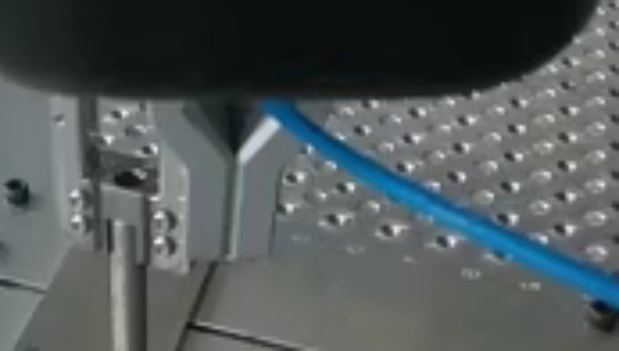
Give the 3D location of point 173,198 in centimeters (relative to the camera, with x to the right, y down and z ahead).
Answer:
(-2.7, 0.5, 21.8)

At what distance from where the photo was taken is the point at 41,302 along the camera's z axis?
35.6cm

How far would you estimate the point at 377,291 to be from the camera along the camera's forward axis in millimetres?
385

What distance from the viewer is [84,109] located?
211 mm

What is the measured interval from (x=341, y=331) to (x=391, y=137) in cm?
11.6

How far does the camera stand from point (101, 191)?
221mm

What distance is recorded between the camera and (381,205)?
0.423 m

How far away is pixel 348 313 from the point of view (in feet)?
1.234

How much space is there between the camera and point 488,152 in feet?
1.497

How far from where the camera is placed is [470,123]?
47.4cm

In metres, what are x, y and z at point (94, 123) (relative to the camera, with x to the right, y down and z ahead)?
(-0.043, -0.011, 0.216)

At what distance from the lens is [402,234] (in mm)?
410

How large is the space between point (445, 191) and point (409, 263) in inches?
1.82

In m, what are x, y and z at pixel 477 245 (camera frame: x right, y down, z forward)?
(0.060, 0.025, 0.409)
